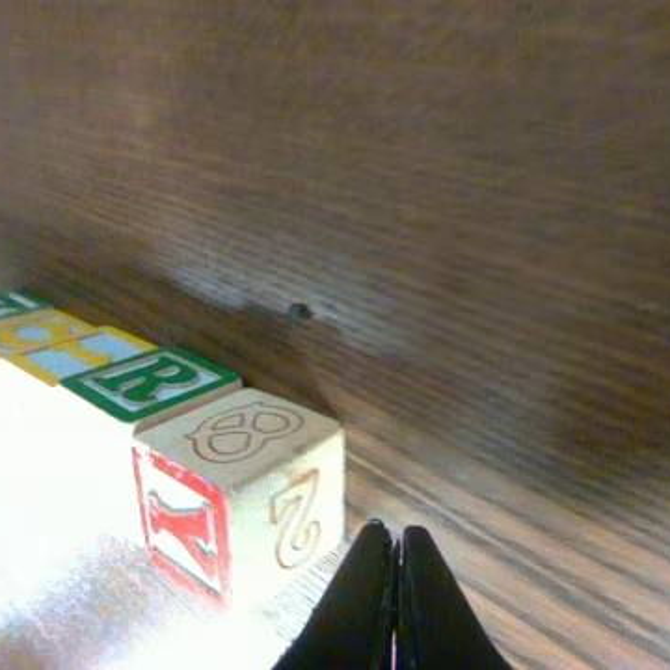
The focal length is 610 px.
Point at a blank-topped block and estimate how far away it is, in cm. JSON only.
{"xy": [241, 464], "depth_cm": 11.0}
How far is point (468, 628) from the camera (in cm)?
6.2
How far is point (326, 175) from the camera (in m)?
0.11
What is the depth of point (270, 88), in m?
0.11
